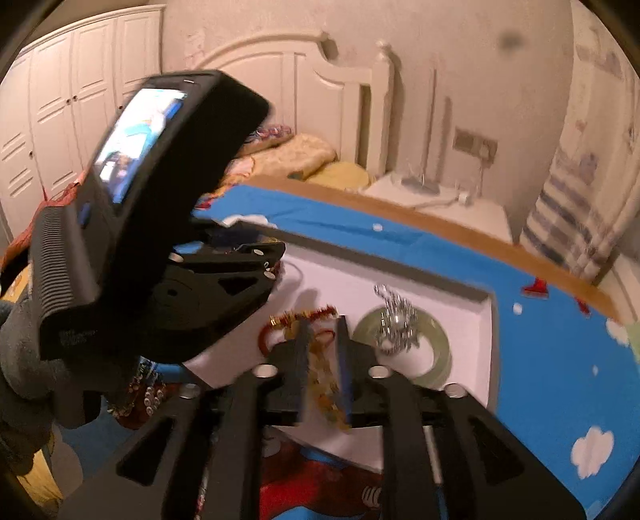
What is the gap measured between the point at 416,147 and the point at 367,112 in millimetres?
247

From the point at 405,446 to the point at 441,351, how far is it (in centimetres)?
13.6

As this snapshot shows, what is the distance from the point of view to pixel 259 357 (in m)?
0.18

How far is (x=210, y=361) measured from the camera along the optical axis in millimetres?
173

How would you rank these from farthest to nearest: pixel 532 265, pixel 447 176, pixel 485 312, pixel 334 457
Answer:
pixel 447 176 → pixel 532 265 → pixel 485 312 → pixel 334 457

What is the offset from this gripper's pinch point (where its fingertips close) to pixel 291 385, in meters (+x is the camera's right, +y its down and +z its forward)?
(-0.011, 0.004, -0.054)

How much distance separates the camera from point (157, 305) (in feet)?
0.24

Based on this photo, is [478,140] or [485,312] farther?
[478,140]

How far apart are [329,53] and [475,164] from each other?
780mm

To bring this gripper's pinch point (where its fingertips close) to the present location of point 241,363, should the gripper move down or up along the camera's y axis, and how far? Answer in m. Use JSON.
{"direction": "down", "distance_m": 0.040}

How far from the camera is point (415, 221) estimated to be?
33.6cm

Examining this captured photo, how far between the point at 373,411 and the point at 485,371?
142mm

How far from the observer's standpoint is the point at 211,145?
62 mm

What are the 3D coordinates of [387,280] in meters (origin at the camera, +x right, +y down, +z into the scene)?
(0.064, 0.015, 0.235)

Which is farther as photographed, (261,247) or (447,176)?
(447,176)

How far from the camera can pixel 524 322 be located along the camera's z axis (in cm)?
19.3

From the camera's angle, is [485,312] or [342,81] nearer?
[485,312]

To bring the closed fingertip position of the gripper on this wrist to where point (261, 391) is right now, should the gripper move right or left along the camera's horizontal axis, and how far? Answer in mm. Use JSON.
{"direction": "left", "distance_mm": 20}

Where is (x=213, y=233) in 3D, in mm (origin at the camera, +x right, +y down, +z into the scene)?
(-80, -23, 169)

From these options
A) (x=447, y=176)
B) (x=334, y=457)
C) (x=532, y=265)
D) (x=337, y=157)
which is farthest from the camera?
(x=337, y=157)

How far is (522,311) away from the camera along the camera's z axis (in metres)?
0.20

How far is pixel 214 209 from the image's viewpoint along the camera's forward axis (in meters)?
0.37

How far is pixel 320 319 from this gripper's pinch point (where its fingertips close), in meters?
0.06

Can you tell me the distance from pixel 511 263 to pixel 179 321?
365 mm

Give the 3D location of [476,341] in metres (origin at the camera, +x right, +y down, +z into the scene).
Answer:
(0.139, 0.070, 0.182)

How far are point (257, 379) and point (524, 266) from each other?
362 millimetres

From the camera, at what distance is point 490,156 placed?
2.333ft
